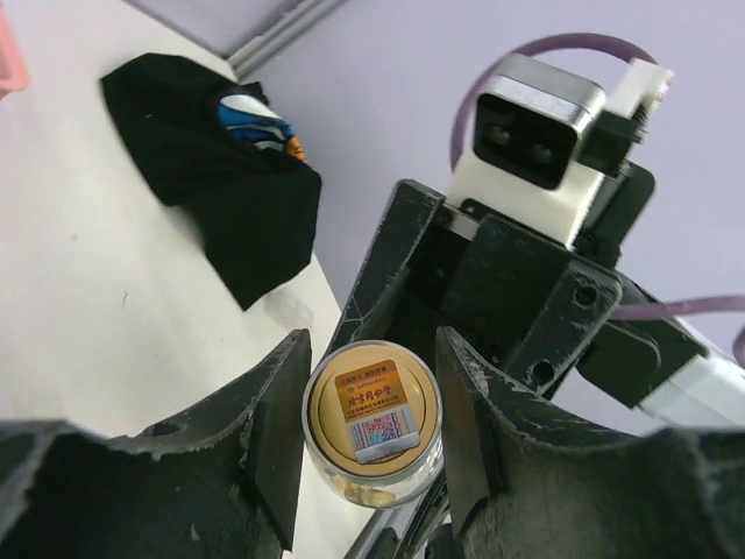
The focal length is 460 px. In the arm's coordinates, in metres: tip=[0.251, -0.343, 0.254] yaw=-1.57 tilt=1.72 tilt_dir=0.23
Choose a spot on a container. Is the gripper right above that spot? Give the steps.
Container: at (370, 401)
Spot straight below the gripper: left of the image
Error right in the image ≈ -0.001 m
Error up in the image ≈ -0.028 m
Image right, in the arm's axes = (cos(yaw), sin(yaw)) = (cos(-1.57), sin(-1.57)) = (0.001, -1.000)
Image up, in the arm's axes = (-sin(yaw), cos(yaw)) = (1.000, 0.001)
Move = error right × image right + error up × image up = -0.001 × (0.001, -1.000) + (-0.028) × (1.000, 0.001) = (-0.028, 0.001) m
Target = tip + move = (0.251, -0.343) + (-0.028, 0.001) = (0.223, -0.342) m
Distance to move = √((-0.028)² + 0.001²) = 0.028 m
Lined up (within 0.02 m)? 0.028 ≥ 0.02, so no
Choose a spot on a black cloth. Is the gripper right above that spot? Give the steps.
Black cloth: at (249, 197)
Spot straight below the gripper: left of the image
Error right in the image ≈ 0.013 m
Error up in the image ≈ 0.341 m
Image right, in the arm's axes = (cos(yaw), sin(yaw)) = (cos(-1.57), sin(-1.57)) = (0.001, -1.000)
Image up, in the arm's axes = (-sin(yaw), cos(yaw)) = (1.000, 0.001)
Move = error right × image right + error up × image up = 0.013 × (0.001, -1.000) + 0.341 × (1.000, 0.001) = (0.341, -0.013) m
Target = tip + move = (0.251, -0.343) + (0.341, -0.013) = (0.592, -0.356) m
Distance to move = √(0.341² + (-0.013)²) = 0.341 m
Lined up (within 0.02 m)? 0.341 ≥ 0.02, so no
